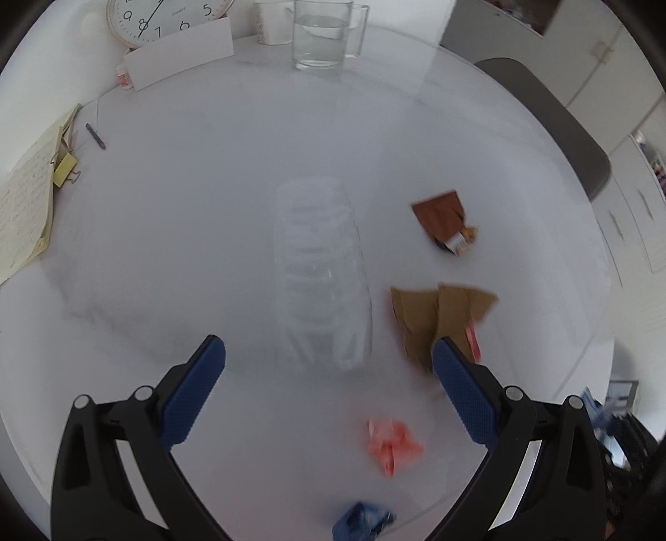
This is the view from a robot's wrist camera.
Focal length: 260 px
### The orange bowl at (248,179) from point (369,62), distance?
not in this picture

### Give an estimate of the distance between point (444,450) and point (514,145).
roughly 0.440 m

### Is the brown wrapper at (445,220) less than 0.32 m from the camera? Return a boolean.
true

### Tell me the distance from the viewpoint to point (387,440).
roughly 0.145 m

